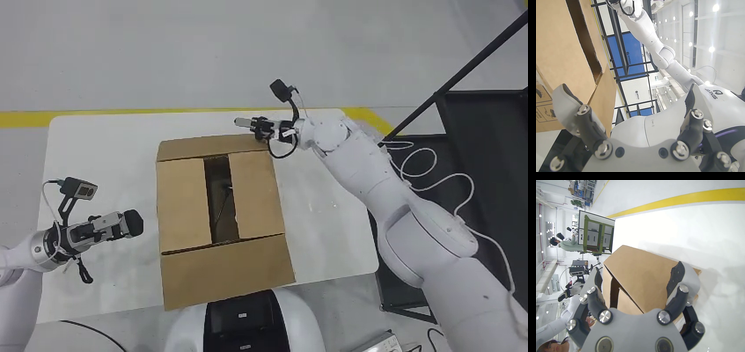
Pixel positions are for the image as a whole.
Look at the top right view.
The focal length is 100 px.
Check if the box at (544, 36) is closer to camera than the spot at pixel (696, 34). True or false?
true
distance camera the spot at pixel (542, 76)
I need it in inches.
4.6 inches
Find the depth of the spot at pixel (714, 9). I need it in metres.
3.625 metres
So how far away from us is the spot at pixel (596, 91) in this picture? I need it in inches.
10.4 inches
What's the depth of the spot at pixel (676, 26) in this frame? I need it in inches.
216.1 inches
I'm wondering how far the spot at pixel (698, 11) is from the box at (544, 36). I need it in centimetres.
585.0 centimetres
